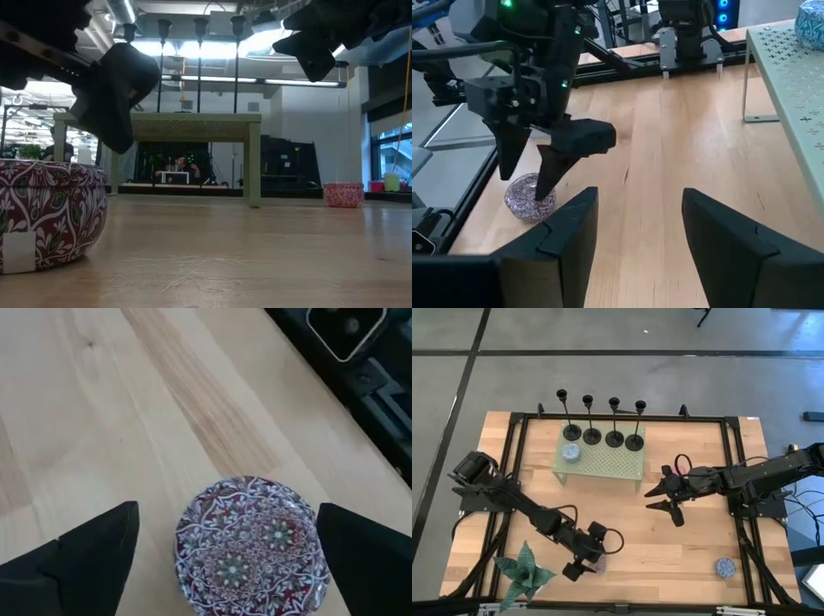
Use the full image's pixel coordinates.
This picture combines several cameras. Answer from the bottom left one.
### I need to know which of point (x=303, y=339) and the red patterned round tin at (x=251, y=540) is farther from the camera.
Point (x=303, y=339).

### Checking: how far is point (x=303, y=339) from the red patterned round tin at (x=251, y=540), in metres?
Approx. 0.157 metres.

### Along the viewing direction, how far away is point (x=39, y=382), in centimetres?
Approx. 19.0 centimetres.

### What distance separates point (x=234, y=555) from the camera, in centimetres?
Approx. 12.1 centimetres.

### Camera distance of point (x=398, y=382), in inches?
Approx. 7.6 inches.

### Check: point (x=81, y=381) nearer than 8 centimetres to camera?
No.

